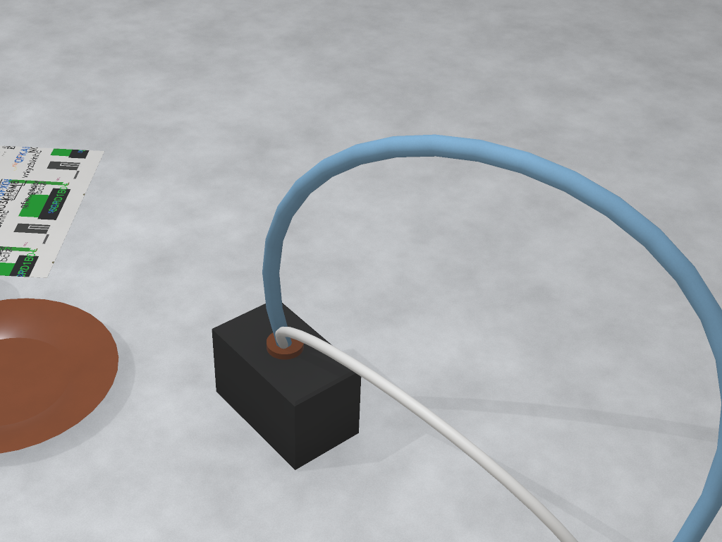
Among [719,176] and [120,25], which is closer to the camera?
[719,176]

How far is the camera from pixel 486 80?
124.6 centimetres

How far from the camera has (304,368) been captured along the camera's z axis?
0.75m

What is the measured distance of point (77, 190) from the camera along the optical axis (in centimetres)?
104.1

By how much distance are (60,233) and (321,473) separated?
37.3 cm

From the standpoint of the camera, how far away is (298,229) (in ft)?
3.29

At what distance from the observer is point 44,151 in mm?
1094

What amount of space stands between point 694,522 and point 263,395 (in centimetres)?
32.2

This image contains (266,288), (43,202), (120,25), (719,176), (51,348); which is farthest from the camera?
(120,25)

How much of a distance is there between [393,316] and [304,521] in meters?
0.23

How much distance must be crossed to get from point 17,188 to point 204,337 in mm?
292

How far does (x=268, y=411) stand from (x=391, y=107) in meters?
0.52

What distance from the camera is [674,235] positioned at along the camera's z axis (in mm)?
1012

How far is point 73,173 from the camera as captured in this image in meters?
1.06

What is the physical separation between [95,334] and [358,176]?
1.099 ft

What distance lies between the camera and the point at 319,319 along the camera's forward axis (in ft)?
2.95

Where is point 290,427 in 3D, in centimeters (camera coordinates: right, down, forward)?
(-4.8, 10.8, 74.4)

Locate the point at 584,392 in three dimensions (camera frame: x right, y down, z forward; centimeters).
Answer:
(17.5, 9.5, 84.0)

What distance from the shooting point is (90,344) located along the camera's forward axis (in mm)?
850

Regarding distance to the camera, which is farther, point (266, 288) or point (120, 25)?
point (120, 25)

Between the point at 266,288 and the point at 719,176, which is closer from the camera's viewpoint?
the point at 266,288

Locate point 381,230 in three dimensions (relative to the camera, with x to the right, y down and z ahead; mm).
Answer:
(19, -38, 1004)

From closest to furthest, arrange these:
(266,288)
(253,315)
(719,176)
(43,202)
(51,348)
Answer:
(266,288), (253,315), (51,348), (43,202), (719,176)
